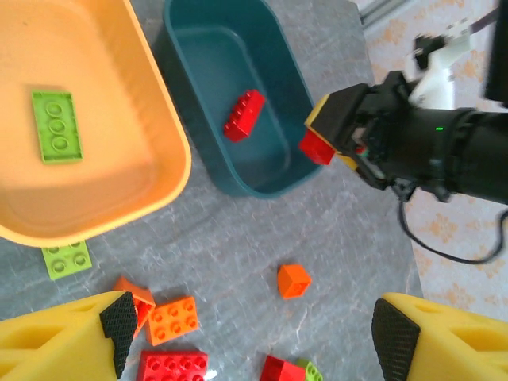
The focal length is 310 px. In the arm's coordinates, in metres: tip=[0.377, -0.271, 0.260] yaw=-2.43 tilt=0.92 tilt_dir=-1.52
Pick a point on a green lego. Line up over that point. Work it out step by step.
Green lego: pixel (55, 125)
Going straight down, the gripper lands at: (91, 280)
Offset right in the picture ~ -0.045 m
Offset up in the picture ~ 0.135 m
Picture right, in the arm's axes = (cos(yaw), sin(yaw)) = (cos(-2.43), sin(-2.43)) = (-0.757, -0.653)
Picture up, in the arm's axes = (-sin(yaw), cos(yaw)) = (0.653, -0.757)
Move = offset right * picture right + offset up * picture up = -0.045 * (-0.757, -0.653) + 0.135 * (0.653, -0.757) = (0.122, -0.073) m
New position = tip + move = (0.377, -0.271) + (0.122, -0.073) = (0.499, -0.344) m
Length of the move = sqrt(0.122**2 + (-0.073)**2) = 0.142 m
Lined up before the move (within 0.02 m)? 0.142 >= 0.02, so no
